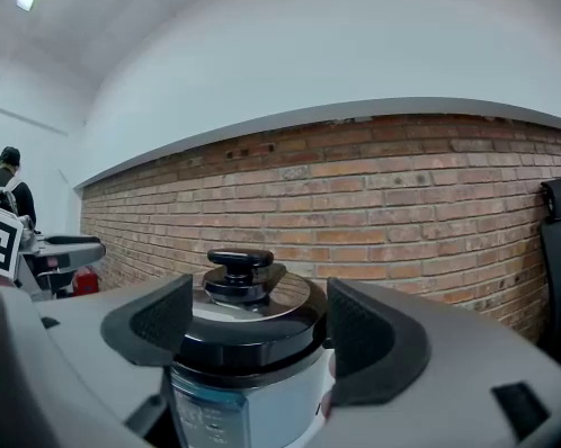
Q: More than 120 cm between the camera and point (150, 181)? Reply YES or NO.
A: NO
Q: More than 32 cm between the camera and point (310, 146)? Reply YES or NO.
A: YES
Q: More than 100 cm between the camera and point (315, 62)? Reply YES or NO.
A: NO
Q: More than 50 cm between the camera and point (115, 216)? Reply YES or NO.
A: YES
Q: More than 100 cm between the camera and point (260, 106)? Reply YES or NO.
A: NO
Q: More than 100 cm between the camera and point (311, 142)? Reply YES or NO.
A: NO
